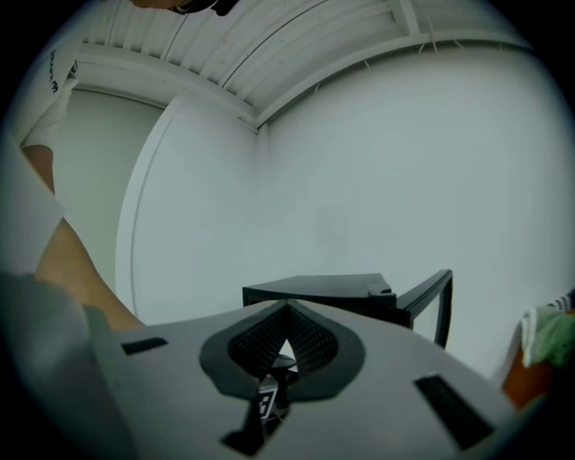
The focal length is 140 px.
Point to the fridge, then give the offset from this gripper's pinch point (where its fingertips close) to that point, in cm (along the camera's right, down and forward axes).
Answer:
(337, 292), offset (11.1, 8.0, 16.0)

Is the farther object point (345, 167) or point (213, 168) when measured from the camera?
point (213, 168)

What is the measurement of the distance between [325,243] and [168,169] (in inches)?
47.14

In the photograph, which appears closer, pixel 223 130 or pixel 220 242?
pixel 220 242

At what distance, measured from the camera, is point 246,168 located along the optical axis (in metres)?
1.25

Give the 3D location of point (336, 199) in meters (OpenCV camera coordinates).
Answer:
(0.314, -0.206, 0.852)

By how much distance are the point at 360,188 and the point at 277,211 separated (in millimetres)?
667

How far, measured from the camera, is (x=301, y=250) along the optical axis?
0.96 metres

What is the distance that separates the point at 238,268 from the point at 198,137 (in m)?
1.15

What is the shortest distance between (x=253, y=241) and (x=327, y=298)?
1.00 m

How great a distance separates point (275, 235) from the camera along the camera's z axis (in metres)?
1.12

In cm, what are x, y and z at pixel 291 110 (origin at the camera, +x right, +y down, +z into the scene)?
(3.2, -132.6, 122.2)

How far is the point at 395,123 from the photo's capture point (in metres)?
0.62

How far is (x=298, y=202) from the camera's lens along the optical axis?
1.02m

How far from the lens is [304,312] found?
0.09 metres

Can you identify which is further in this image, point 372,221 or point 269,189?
point 269,189

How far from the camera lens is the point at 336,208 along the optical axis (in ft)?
2.77

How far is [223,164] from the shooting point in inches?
41.41
